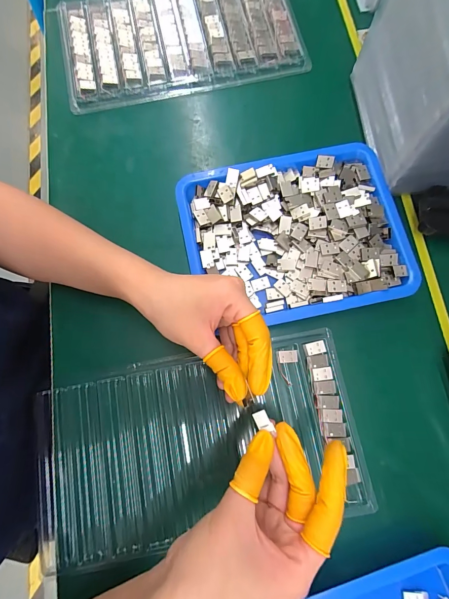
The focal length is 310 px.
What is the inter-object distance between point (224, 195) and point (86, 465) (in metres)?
0.296

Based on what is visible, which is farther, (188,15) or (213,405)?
(188,15)

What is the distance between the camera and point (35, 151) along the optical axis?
4.148 feet

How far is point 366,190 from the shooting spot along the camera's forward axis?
318 mm

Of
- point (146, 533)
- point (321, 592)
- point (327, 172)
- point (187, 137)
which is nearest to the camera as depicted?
point (321, 592)

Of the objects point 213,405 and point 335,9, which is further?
point 335,9

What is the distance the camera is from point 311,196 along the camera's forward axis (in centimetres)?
31.9

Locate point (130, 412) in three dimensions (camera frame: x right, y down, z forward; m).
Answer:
(-0.091, 0.109, 0.298)

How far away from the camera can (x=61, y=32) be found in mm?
387

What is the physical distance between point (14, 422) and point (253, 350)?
197mm

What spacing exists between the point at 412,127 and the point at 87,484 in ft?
1.438

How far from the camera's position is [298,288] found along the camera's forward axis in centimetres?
30.6

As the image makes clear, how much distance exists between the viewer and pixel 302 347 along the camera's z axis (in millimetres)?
301

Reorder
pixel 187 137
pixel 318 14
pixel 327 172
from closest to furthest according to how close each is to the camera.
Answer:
pixel 327 172 < pixel 187 137 < pixel 318 14

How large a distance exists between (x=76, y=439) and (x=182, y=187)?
269 mm

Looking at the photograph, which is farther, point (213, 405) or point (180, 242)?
point (180, 242)

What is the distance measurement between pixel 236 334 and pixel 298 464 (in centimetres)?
10.0

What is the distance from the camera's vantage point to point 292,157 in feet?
1.075

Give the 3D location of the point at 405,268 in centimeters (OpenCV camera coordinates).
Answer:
(17.5, -3.0, 29.8)

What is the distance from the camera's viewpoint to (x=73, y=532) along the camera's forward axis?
0.271 metres

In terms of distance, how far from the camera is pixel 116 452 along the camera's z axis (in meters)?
0.295

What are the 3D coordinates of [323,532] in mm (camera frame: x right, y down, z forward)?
(60, 142, 188)

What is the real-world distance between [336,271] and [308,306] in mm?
43
